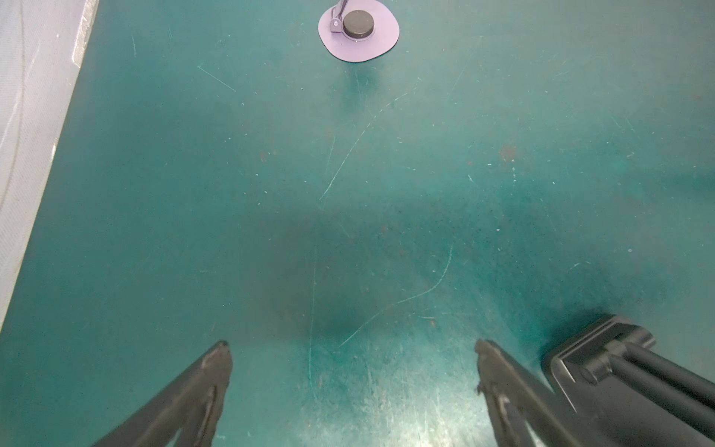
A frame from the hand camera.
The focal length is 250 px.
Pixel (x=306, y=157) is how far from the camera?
That's 22.6 cm.
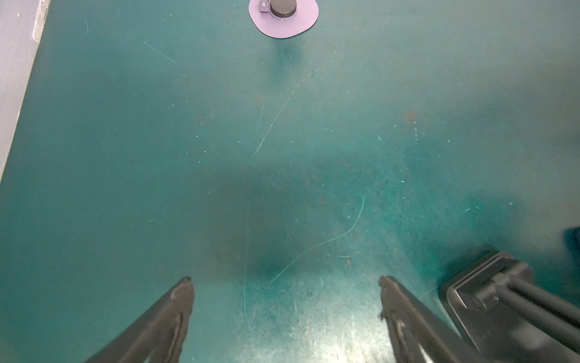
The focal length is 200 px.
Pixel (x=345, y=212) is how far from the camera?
That's 18.3 cm.
